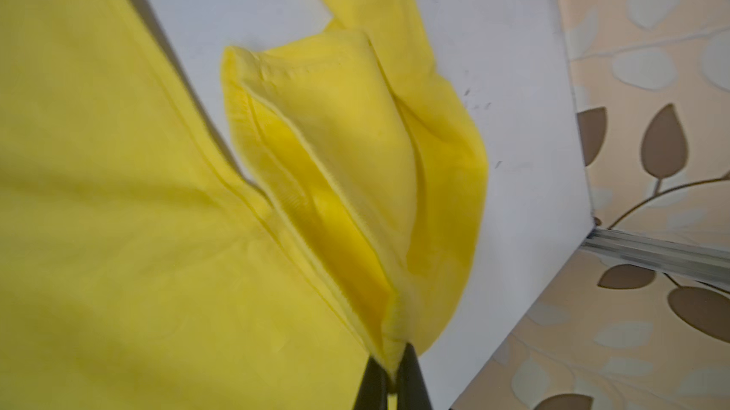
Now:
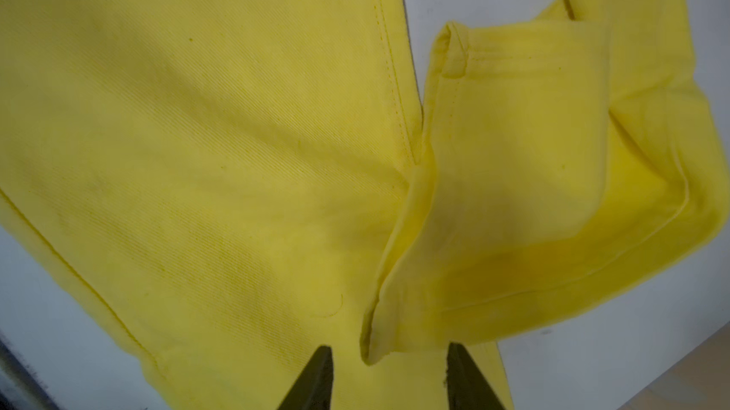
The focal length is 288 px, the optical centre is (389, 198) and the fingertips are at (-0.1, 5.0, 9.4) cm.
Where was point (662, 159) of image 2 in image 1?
[439, 125]
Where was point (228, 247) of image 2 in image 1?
[22, 298]
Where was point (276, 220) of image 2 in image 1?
[73, 260]
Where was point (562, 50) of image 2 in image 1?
[334, 50]
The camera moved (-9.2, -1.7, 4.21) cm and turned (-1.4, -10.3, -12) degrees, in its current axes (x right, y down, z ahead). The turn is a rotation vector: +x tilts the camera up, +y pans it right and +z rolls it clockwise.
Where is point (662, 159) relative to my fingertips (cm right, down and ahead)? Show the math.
Same point in image 1: (439, 125)
Lens distortion: small
Without the rotation = (439, 125) rotated by (1.4, 10.3, 12) degrees = (511, 132)
Disparity in x = 511 - 662 = -151 px
Pixels from centre = 511 - 389 = 122 px
Depth = (focal length * move right - pixels from centre * move ahead) / disparity = (288 * (-9.2) - 122 * 4.21) / (-151) = (-2649.6 - 513.62) / (-151) = -3163.22 / (-151) = 20.9 cm
Right of the camera: about 19.9 cm
Down from the camera: about -2.7 cm
From the fingertips = (right, down, depth) - fingertips = (19.9, -2.7, 20.9) - (-0.1, 5.0, 9.4) = (20.0, -7.7, 11.5) cm
Between the fingers? no
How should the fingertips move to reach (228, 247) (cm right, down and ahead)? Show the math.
Same point in image 1: (22, 298)
Lens distortion: small
Without the rotation = (22, 298) rotated by (1.4, 10.3, 12) degrees = (126, 214)
Disparity in x = 126 - 228 = -102 px
Pixels from centre = 126 - 389 = -263 px
Depth = (focal length * move right - pixels from centre * move ahead) / disparity = (288 * (-9.2) - (-263) * 4.21) / (-102) = (-2649.6 - (-1107.23)) / (-102) = -1542.37 / (-102) = 15.1 cm
Right of the camera: about -8.5 cm
Down from the camera: about 2.4 cm
From the fingertips = (right, down, depth) - fingertips = (-8.5, 2.4, 15.1) - (-0.1, 5.0, 9.4) = (-8.4, -2.6, 5.7) cm
Between the fingers? no
